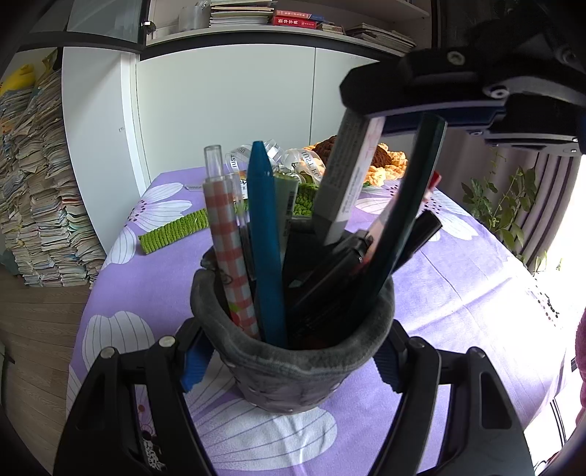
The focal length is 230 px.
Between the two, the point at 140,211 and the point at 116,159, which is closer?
the point at 140,211

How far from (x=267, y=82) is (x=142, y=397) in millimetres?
695

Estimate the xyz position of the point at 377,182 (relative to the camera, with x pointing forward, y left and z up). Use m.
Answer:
(0.277, -0.109, 0.076)

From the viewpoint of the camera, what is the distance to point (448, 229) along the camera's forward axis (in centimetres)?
29.1

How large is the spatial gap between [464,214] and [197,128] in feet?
2.272

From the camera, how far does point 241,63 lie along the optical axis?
0.464 metres

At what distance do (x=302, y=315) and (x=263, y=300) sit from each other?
0.054 ft

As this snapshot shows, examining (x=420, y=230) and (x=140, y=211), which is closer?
(x=420, y=230)

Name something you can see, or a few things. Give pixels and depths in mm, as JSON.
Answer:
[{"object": "teal marker", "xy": [265, 234], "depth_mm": 74}, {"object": "grey felt pen pot", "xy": [293, 369], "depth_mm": 53}, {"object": "grey-and-white glue stick", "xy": [345, 175], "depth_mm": 70}, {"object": "pink checked pen", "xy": [228, 249], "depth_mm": 73}]

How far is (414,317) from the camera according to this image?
0.170 meters

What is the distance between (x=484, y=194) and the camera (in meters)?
0.502

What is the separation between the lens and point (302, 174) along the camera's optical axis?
0.288m

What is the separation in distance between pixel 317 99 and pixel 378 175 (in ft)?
1.522

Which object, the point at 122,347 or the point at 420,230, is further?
the point at 122,347

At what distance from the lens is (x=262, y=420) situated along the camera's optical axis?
0.344ft

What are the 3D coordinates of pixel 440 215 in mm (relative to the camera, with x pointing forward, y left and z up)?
(323, -248, 40)

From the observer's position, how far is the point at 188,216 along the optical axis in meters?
0.240

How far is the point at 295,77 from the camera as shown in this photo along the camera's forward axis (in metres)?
0.528
